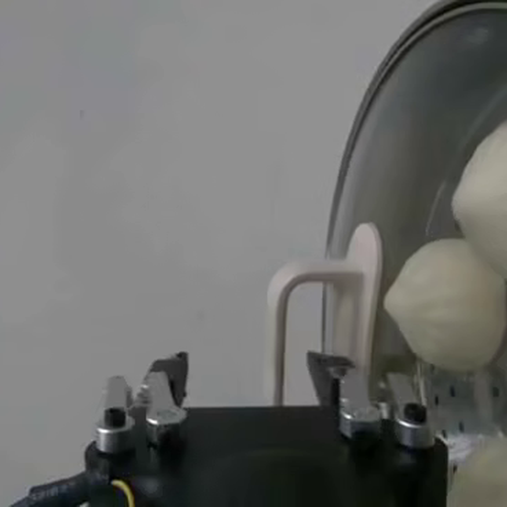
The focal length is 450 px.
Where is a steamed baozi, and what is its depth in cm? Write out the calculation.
Pixel: (445, 298)
Opposite edges: (406, 263), (495, 352)
Span in the image = √((495 - 406)² + (352 - 263)²) = 126 px
Actual span ≈ 6.8 cm
Depth = focal length × actual span / span in the image = 450 × 6.8 / 126 = 24.3 cm
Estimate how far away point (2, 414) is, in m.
0.552
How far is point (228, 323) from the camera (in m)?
0.539
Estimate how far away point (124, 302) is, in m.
0.531
